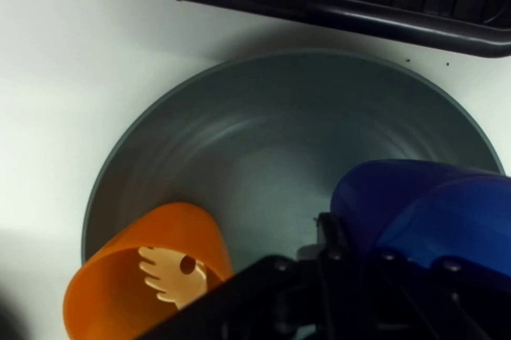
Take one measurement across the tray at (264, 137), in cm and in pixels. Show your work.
Real span: about 20.4 cm
Opposite edges: (83, 225), (439, 88)
Span in the image = sqrt((439 - 83)^2 + (225 - 88)^2) = 381 px
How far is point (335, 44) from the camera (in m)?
0.224
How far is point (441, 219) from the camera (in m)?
0.187
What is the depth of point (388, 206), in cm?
14.1
